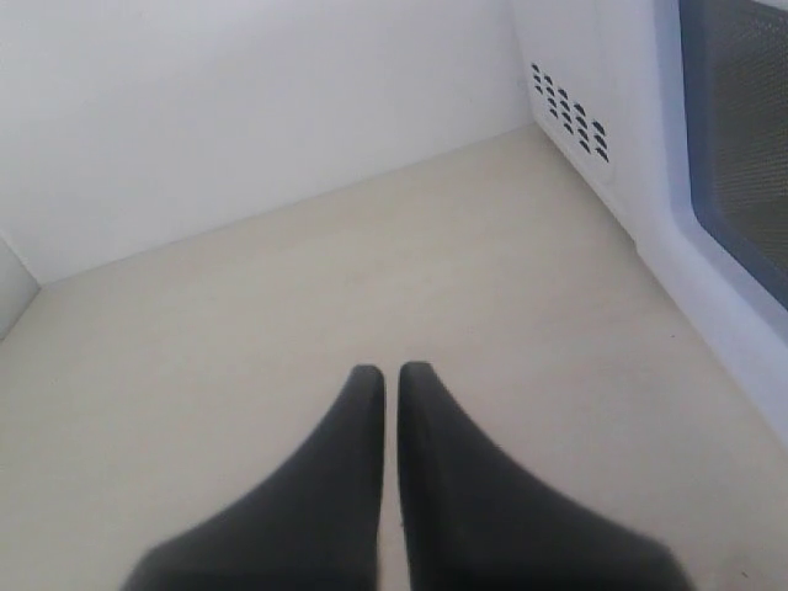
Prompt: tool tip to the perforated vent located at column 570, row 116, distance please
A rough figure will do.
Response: roughly 38 cm

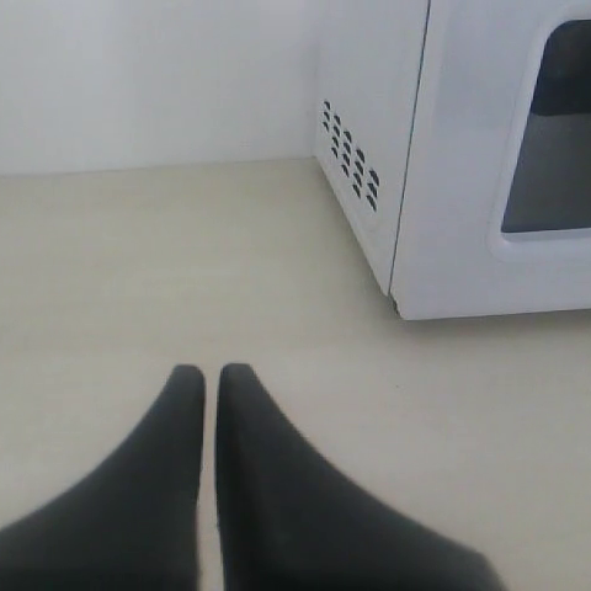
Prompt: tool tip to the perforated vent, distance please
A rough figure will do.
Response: roughly 37 cm

